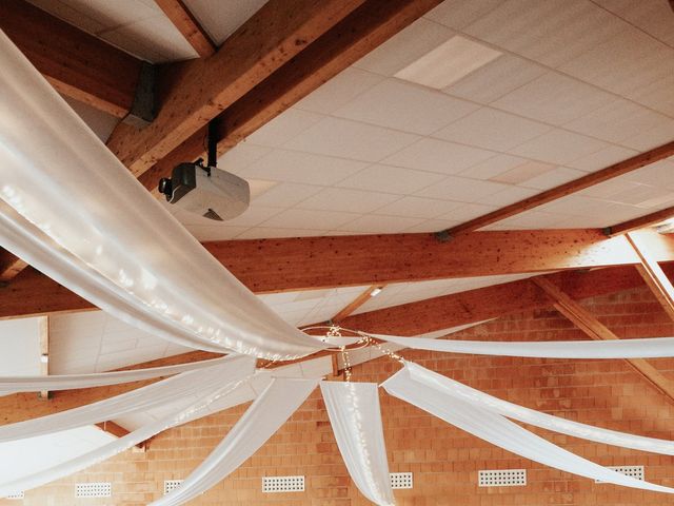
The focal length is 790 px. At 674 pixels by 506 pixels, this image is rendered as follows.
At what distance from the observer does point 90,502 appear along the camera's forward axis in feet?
37.1

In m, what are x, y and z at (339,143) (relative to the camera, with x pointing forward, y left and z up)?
(4.29, -0.01, 0.59)

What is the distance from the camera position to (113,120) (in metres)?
3.88

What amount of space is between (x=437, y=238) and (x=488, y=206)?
2.84 feet

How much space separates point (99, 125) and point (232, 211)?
805 mm

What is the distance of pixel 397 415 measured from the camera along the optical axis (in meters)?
11.0

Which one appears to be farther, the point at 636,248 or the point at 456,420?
the point at 636,248

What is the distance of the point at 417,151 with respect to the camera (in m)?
4.63

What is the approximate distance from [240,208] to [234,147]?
1.48 ft

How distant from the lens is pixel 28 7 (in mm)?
3031

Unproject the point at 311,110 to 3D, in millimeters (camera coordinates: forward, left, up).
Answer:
(3816, 124, 686)

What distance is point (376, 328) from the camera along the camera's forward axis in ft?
32.4

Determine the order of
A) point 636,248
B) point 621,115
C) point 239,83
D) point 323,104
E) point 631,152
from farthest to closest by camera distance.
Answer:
point 636,248, point 631,152, point 621,115, point 323,104, point 239,83

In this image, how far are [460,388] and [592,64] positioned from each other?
2.35m

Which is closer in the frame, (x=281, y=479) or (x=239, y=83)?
(x=239, y=83)

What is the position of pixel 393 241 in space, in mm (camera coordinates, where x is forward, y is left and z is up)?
(6754, -480, 94)

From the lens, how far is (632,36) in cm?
349

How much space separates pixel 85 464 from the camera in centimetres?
542

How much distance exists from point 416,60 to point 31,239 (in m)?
1.79

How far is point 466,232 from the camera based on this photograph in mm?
7059

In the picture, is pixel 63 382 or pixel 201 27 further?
pixel 63 382

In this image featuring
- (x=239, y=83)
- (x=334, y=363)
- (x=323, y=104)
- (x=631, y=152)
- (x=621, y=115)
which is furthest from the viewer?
(x=334, y=363)

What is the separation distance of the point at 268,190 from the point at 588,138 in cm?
200
